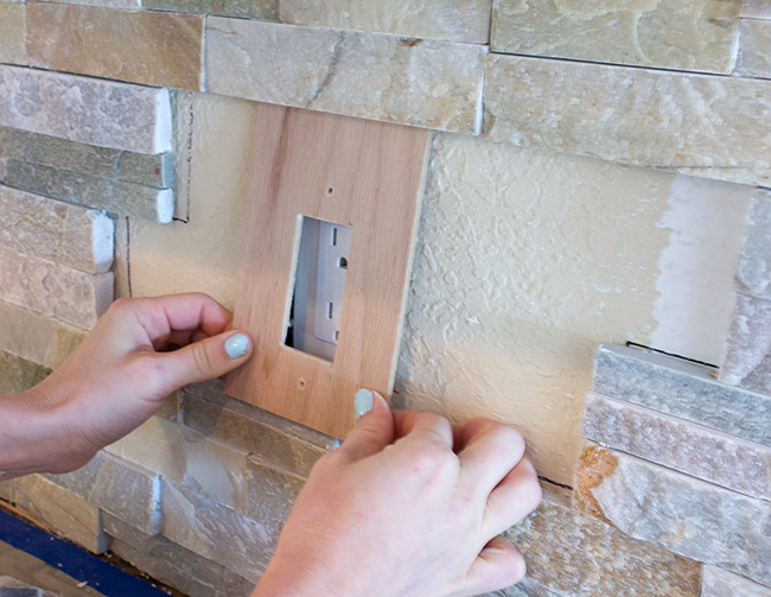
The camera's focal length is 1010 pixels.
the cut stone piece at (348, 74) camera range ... 0.467m.
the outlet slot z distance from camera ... 0.519m.
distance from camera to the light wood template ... 0.485m.
